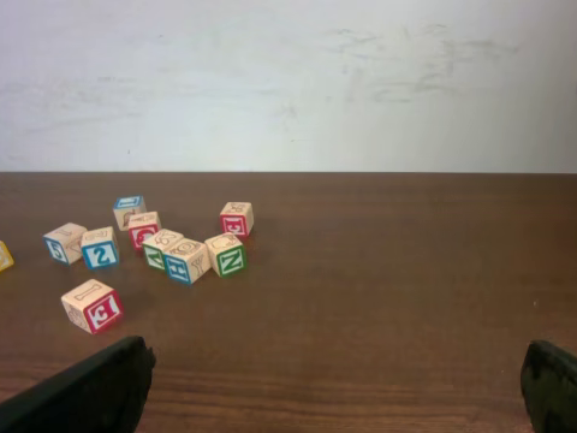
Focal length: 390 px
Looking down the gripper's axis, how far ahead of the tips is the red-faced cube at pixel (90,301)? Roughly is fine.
0.19 meters
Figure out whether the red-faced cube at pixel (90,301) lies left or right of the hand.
left
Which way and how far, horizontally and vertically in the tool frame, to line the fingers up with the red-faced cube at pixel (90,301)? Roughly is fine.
0.20 meters to the left and 0.13 meters down
